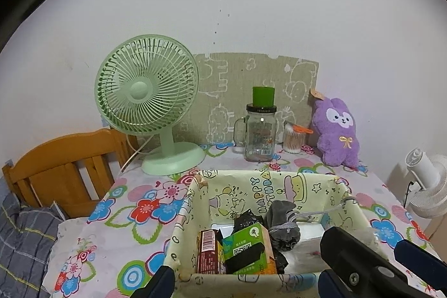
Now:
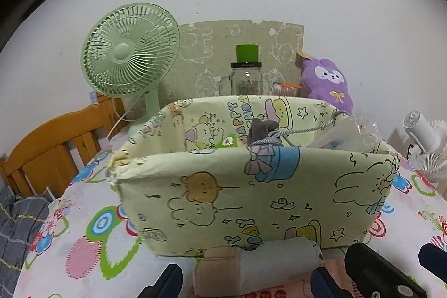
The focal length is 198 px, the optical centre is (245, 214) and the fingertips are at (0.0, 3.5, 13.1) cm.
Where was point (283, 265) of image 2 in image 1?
out of view
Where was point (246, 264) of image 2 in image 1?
out of view
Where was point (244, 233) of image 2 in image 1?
out of view
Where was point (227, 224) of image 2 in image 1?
out of view
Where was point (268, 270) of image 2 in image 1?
out of view
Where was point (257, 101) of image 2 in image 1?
[277, 177]
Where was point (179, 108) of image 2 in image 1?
[205, 179]
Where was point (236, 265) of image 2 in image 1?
out of view
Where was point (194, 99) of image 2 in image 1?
[219, 171]
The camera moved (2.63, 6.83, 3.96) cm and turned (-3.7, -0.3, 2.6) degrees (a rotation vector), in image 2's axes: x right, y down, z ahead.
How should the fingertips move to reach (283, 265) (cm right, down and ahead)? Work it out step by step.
Same point in image 1: out of view, so can't triangulate
Depth by eye ≈ 13.1 cm
Right of the camera ≈ 2.6 cm
Down from the camera ≈ 3.5 cm
Offset = (right, down, depth) - fingertips = (2.6, 3.5, 13.1) - (0.0, 3.5, 13.1) = (2.6, 0.0, 0.0) cm
Is that point where the fingertips would close? maybe
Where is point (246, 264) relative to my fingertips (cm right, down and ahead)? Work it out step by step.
Same point in image 1: out of view, so can't triangulate
Depth by eye ≈ 13.9 cm
Right of the camera = (x - centre x) * depth / focal length = (246 - 245) * 13.9 / 198 = 0.1 cm
Down from the camera = (y - centre y) * depth / focal length = (264 - 214) * 13.9 / 198 = 3.5 cm
Offset = (right, down, depth) - fingertips = (0.1, 3.5, 13.9) - (0.0, 3.5, 13.1) = (0.1, 0.0, 0.8) cm
Is that point where the fingertips would close? maybe
